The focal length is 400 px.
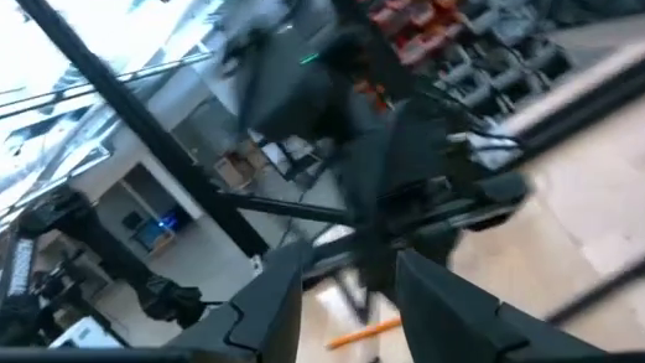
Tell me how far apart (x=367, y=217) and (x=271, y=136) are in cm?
8.1

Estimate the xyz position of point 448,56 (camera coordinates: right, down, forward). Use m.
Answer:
(0.633, -0.626, 2.063)

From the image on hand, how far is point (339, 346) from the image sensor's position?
0.515 meters

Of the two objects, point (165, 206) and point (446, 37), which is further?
point (165, 206)

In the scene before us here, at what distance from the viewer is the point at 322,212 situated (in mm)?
653

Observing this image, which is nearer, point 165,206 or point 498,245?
point 498,245

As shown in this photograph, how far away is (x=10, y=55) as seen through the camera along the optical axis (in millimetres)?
3779

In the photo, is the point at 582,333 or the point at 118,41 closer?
the point at 582,333

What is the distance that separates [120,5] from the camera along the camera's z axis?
390.8 centimetres

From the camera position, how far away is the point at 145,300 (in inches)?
29.30

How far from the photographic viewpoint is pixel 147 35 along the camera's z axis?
4396 millimetres

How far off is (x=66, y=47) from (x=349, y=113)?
0.525m

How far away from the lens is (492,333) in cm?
6.2

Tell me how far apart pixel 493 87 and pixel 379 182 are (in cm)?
204.0

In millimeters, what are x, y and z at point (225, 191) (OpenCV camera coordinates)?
(-162, 17, 667)

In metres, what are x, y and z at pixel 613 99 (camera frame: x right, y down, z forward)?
(0.379, -0.106, 0.537)

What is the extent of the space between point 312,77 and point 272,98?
0.033m

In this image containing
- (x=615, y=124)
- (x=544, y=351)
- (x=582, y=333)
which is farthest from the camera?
(x=615, y=124)

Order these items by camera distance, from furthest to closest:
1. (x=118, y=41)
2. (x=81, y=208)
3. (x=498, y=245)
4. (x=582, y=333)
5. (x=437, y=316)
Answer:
(x=118, y=41), (x=81, y=208), (x=498, y=245), (x=582, y=333), (x=437, y=316)

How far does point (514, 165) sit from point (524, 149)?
26 millimetres

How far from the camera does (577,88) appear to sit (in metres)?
0.630

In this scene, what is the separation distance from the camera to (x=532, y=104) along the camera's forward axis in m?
0.708

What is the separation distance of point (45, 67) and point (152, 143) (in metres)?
4.593
